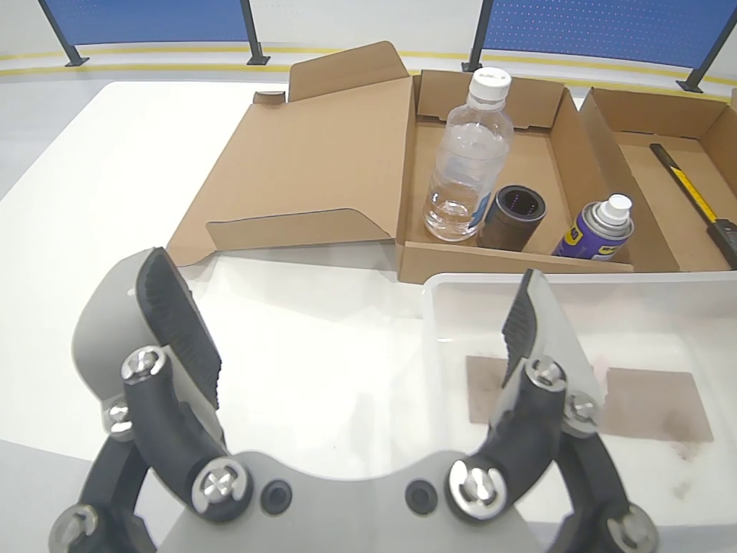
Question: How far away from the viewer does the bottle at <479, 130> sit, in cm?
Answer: It's roughly 29.1 cm from the lens.

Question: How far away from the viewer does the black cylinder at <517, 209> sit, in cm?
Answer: It's roughly 35.8 cm from the lens.

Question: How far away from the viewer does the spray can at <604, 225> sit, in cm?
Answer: It's roughly 28.6 cm from the lens.

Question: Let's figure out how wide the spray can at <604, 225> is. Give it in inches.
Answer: It measures about 1.7 in.

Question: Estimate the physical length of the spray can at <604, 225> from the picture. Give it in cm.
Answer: 6.4 cm, roughly.

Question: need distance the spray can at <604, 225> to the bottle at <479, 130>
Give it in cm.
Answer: I'd say 13.3 cm.

